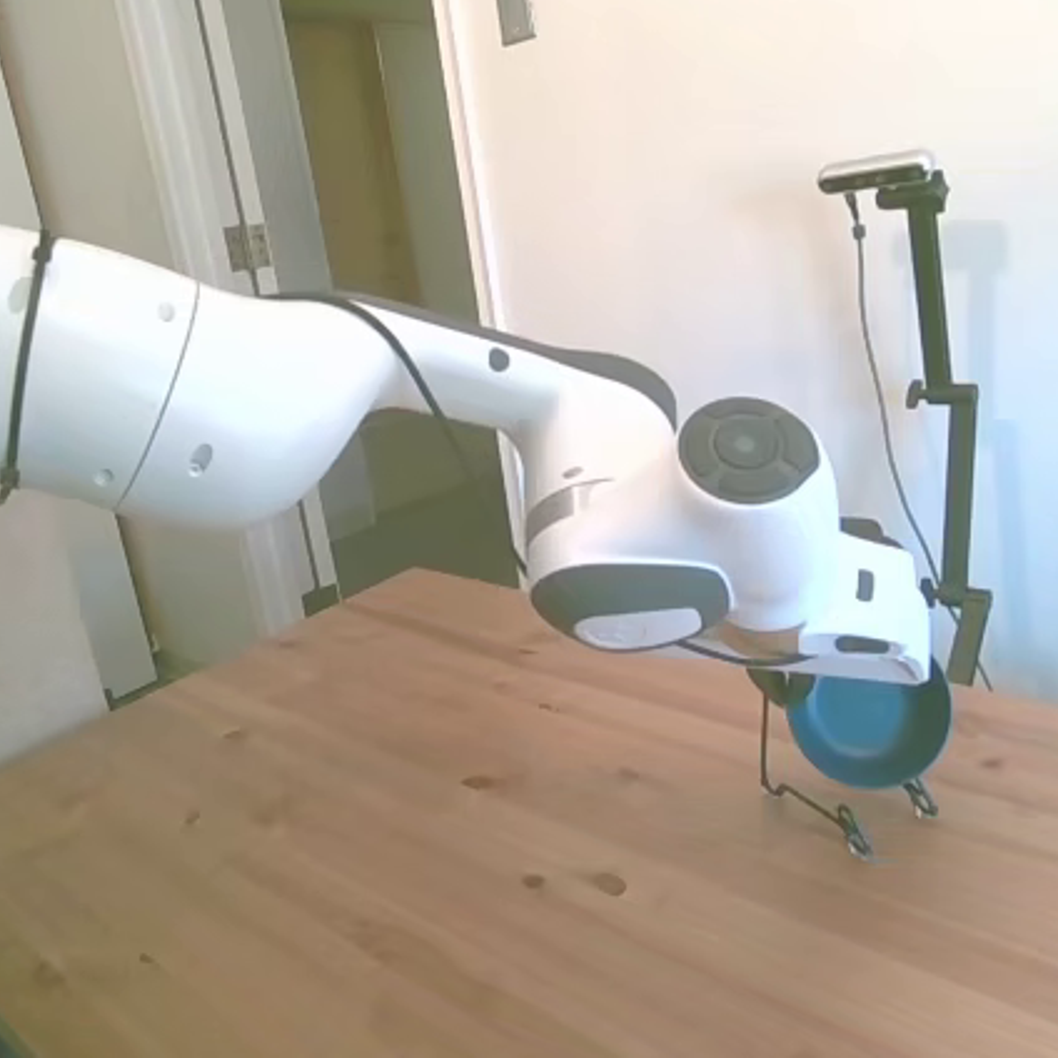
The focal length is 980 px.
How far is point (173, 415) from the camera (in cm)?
39.1
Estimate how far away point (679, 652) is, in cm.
68.6
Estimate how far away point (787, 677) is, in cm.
69.7
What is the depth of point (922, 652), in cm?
59.4
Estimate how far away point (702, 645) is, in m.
0.667
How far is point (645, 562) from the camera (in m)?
0.507
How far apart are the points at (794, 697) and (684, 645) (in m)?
0.113
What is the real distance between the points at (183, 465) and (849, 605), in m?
0.380
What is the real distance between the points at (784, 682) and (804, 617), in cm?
16.5
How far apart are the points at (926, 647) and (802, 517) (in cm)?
18.1
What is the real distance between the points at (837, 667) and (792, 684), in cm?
6.8
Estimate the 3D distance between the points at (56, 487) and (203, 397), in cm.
7.4
